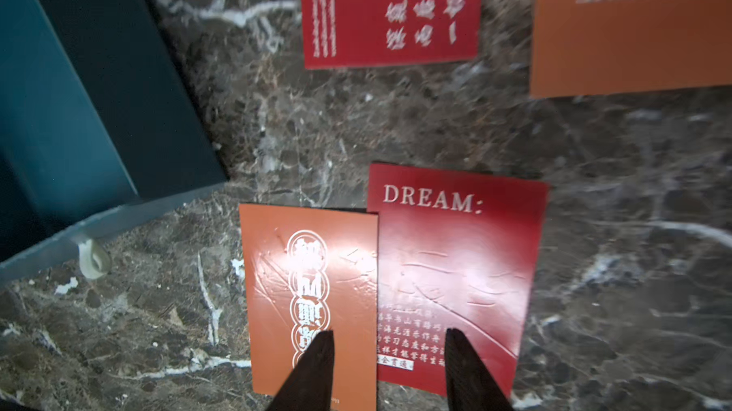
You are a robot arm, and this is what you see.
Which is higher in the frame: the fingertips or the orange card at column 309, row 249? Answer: The orange card at column 309, row 249 is higher in the frame.
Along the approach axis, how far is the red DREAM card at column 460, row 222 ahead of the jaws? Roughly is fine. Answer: Still 7 cm.
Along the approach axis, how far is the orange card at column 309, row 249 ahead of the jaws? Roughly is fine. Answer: Still 8 cm.
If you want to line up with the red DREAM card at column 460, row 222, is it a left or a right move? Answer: I'd say right.
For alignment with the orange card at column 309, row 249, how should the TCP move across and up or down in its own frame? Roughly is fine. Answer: Move 5 cm left and 3 cm down.
